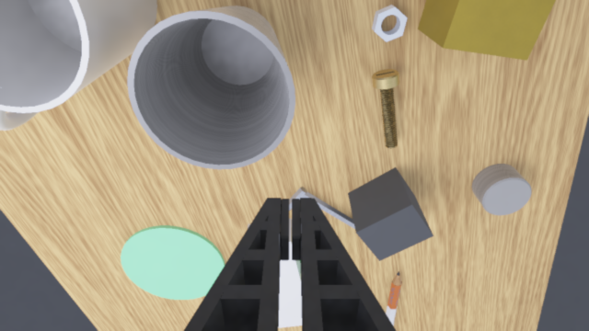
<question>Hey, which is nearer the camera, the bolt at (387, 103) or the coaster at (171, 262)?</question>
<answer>the bolt</answer>
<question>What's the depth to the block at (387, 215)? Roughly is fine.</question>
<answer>28 cm</answer>
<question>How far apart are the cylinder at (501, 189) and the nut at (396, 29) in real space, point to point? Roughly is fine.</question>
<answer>16 cm</answer>
